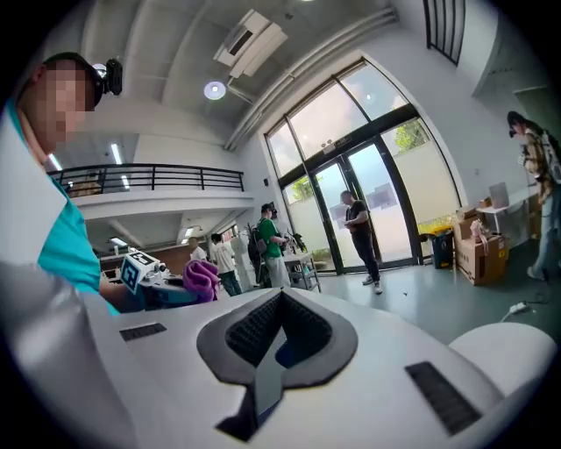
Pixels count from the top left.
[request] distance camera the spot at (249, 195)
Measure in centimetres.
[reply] 376.1cm.
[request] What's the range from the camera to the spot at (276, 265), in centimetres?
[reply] 185.1cm.
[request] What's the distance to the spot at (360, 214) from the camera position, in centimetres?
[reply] 177.2cm.
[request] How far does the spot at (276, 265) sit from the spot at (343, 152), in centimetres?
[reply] 242.0cm.
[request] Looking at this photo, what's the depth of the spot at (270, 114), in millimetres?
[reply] 2950mm.
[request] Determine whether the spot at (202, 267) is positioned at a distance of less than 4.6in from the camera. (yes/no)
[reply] No.
